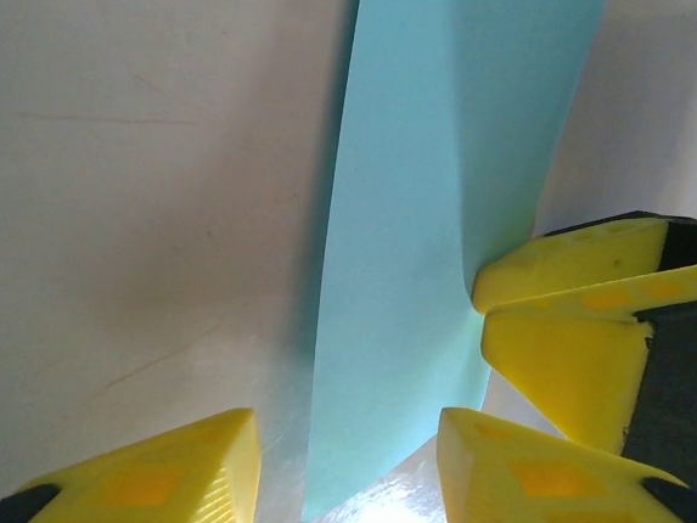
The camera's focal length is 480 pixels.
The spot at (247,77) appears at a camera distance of 0.087 m.
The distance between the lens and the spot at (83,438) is 0.088 m.
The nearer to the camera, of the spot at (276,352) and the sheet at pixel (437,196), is the spot at (276,352).
